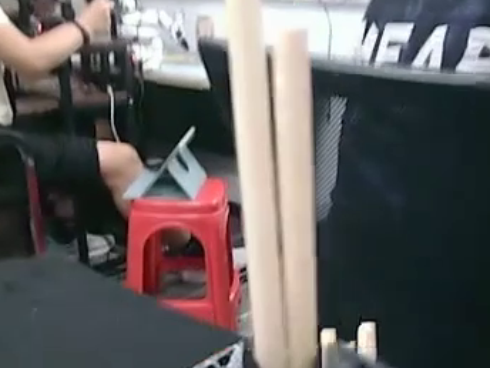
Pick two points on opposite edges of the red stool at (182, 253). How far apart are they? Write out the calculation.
True size ≈ 27.1 cm
Edge pixels: (127, 253), (231, 253)
Size in the image = 231 − 127 = 104 px
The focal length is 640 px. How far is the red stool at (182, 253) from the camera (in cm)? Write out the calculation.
Depth = focal length × true size / size in the image = 640 × 27.1 / 104 = 166.8 cm
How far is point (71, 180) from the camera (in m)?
1.727
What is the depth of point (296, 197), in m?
0.125
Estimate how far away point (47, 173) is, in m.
1.689
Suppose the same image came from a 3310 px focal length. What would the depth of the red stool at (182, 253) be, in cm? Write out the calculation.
Depth = focal length × true size / size in the image = 3310 × 27.1 / 104 = 862.5 cm
